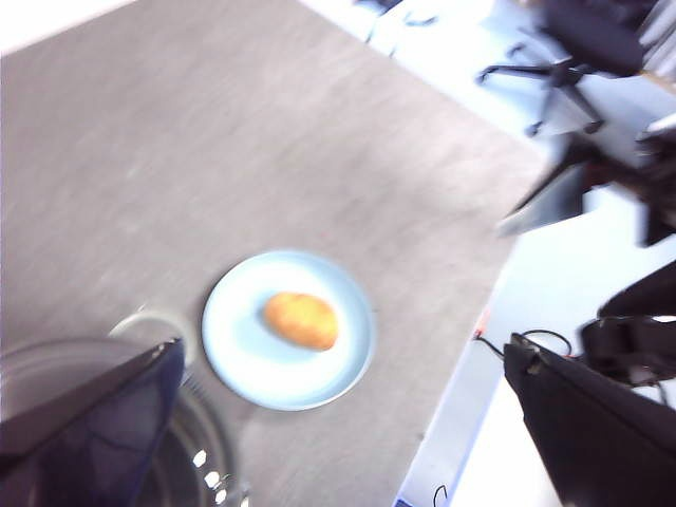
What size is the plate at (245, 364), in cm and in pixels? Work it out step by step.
Physical size ≈ 19.9 cm
Edges: (229, 271), (347, 389)
Size in pixels = √((347 - 229)² + (389 - 271)²) = 167 px
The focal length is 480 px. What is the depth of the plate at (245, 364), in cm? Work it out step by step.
Depth = focal length × physical size / size in pixels = 480 × 19.9 / 167 = 57.2 cm
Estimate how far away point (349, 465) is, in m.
0.51
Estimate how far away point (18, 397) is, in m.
0.36
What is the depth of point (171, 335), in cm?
53.4
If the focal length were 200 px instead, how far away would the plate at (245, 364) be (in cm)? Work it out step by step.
Depth = focal length × physical size / size in pixels = 200 × 19.9 / 167 = 23.8 cm
